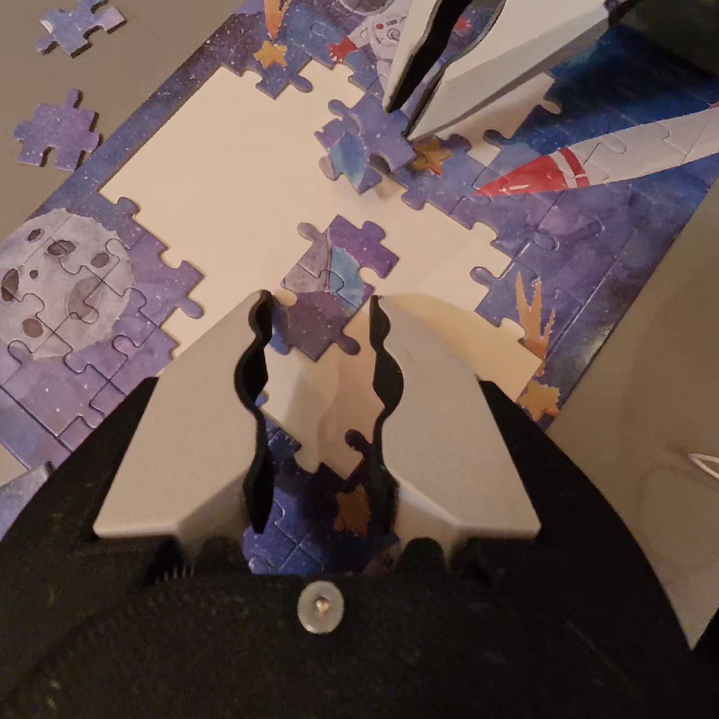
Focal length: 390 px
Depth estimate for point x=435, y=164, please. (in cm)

16.6

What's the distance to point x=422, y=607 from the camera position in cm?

5.3

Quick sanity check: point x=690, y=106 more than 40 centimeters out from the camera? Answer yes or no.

No.

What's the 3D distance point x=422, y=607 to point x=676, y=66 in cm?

24.3

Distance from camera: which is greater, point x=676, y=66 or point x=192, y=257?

point x=676, y=66

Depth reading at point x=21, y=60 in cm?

16.3

